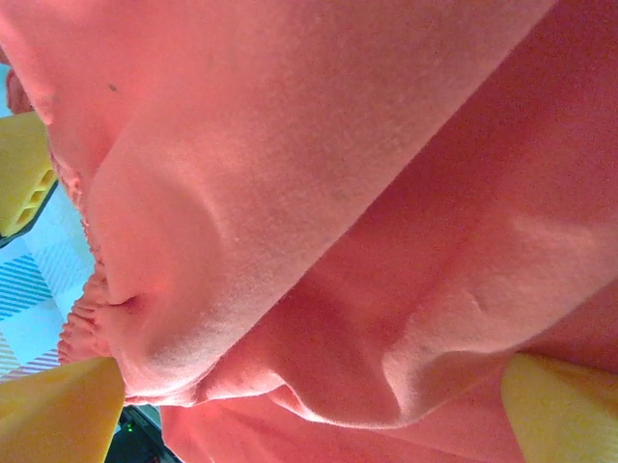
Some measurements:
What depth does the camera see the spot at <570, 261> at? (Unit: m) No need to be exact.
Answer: 0.07
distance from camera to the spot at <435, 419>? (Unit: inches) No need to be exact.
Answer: 4
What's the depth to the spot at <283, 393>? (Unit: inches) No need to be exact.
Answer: 4
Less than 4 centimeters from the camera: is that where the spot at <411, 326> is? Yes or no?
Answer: no
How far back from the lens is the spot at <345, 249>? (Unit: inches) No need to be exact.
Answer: 4
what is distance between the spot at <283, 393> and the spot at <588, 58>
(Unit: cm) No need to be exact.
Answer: 10
